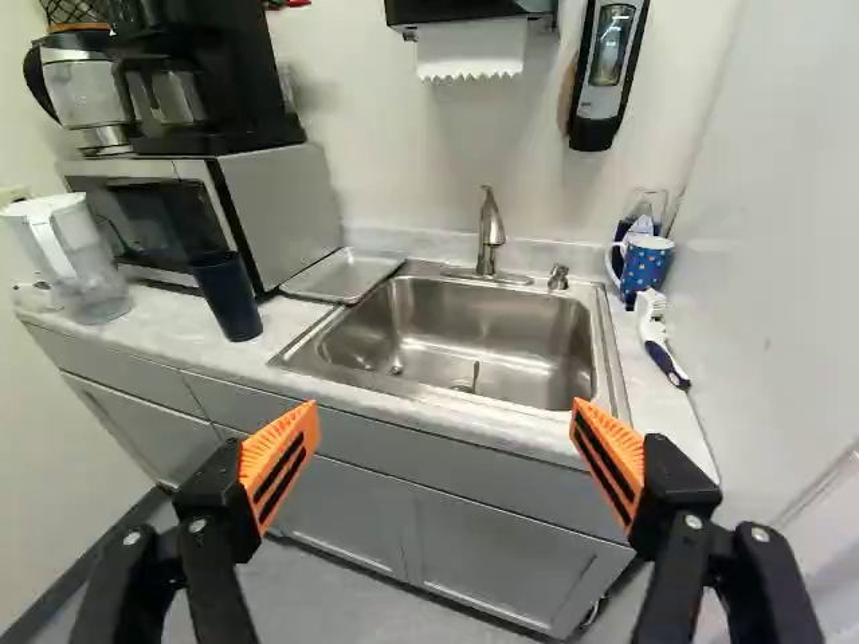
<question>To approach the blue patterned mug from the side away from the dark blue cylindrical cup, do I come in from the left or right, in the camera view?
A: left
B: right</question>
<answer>B: right</answer>
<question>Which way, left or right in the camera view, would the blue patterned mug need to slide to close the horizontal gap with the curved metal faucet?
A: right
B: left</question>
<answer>B: left</answer>
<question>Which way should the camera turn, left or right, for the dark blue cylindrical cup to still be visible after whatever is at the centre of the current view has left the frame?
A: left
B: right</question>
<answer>A: left</answer>
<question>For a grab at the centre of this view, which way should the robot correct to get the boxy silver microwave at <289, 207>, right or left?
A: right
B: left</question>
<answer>B: left</answer>
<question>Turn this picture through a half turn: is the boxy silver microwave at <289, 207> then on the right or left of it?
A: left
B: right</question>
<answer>B: right</answer>
